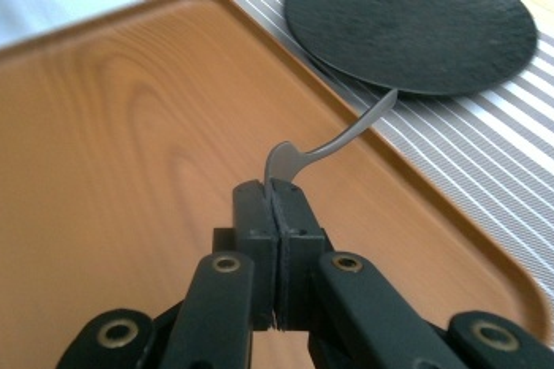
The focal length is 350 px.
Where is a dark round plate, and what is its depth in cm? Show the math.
Pixel: (412, 40)
Edges: (304, 47), (535, 47)
Apparent span = 535 - 304 = 231 px
Physical span ≈ 18.2 cm
Distance = focal length · physical span / apparent span = 350 · 18.2 / 231 = 27.6 cm
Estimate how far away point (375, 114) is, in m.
0.239
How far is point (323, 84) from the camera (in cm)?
25.8
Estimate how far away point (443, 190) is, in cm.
22.2
